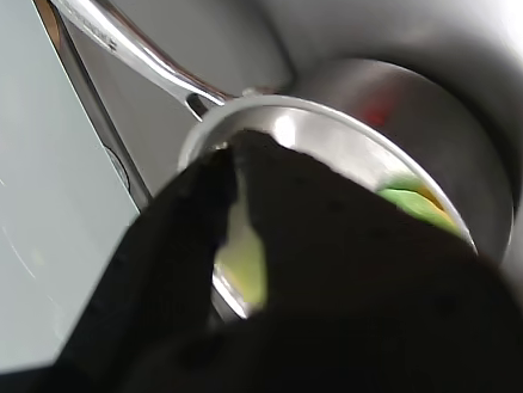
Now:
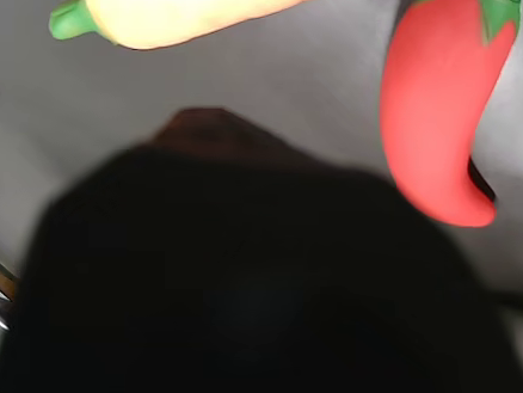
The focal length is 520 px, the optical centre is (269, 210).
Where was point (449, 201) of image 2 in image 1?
out of view
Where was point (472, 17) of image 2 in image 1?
out of view
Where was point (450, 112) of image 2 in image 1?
out of view
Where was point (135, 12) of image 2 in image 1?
out of view
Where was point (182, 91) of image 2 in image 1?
out of view
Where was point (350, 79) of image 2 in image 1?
out of view
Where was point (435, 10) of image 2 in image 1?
out of view
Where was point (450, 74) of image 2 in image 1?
out of view
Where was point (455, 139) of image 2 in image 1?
out of view
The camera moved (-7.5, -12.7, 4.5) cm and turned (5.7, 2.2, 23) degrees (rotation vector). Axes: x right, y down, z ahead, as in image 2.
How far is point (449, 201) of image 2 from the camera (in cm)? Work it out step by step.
Match in image 1: out of view, so can't triangulate
Depth by eye ≈ 21.0 cm
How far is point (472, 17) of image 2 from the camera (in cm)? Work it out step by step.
Match in image 1: out of view, so can't triangulate
Depth by eye ≈ 14.7 cm
